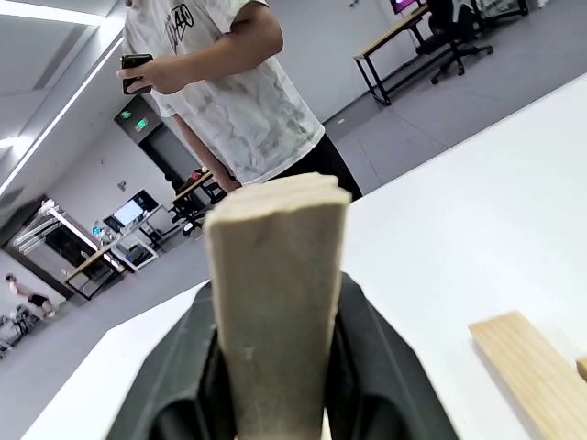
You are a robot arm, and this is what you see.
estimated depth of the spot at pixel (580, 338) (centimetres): 19
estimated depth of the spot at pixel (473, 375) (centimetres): 21
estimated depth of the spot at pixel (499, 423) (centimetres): 18
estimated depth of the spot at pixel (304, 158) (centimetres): 85
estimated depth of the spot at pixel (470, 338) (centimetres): 23
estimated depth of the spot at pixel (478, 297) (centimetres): 25
